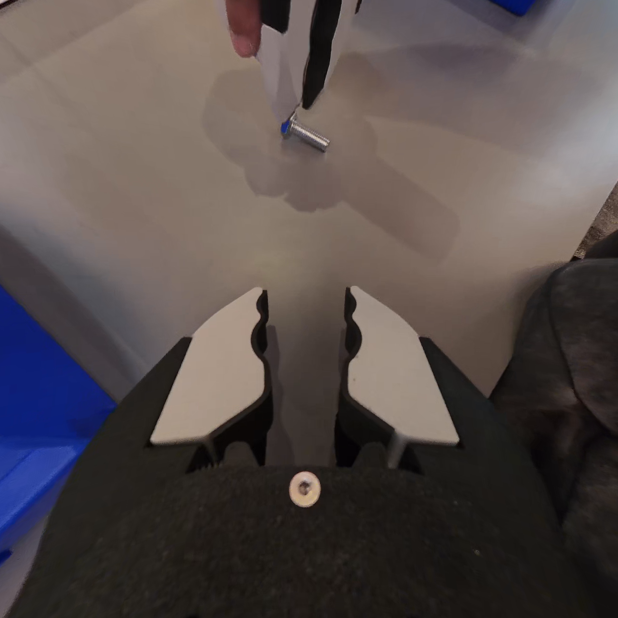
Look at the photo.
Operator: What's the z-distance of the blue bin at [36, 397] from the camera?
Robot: 100 mm
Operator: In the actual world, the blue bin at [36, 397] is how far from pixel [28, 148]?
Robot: 199 mm
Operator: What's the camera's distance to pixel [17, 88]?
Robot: 198 mm
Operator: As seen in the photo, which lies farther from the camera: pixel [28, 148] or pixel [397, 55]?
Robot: Pixel [397, 55]
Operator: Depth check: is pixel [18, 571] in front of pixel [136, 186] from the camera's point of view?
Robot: Yes
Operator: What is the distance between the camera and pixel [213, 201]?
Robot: 188 mm
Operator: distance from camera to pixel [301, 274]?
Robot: 180 mm
